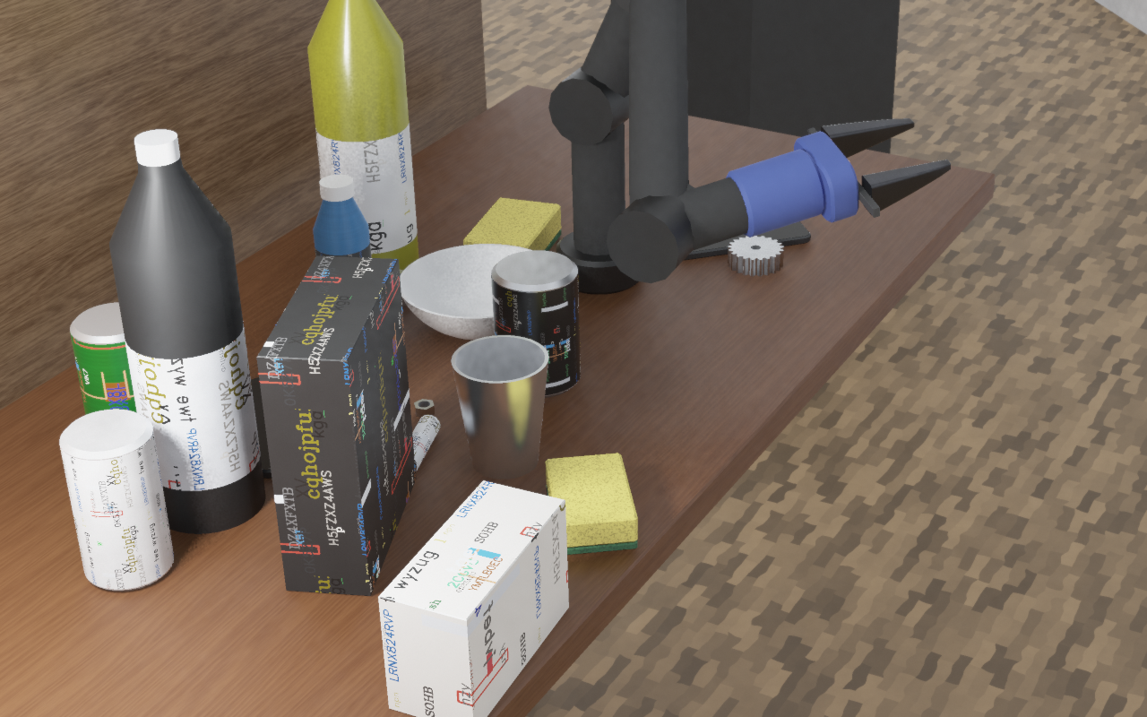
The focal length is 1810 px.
- farther from camera (the box near (475, 603) vs the sponge near (594, 502)): The sponge
- farther from camera (the point at (577, 341) vs the can near (117, 499)): The point at (577, 341)
- farther from camera (the bottle near (187, 342) vs the point at (920, 14)): The point at (920, 14)
- farther from camera (the point at (468, 99) vs the point at (245, 353)): The point at (468, 99)
- the point at (486, 398) z distance from camera: 1.41 metres
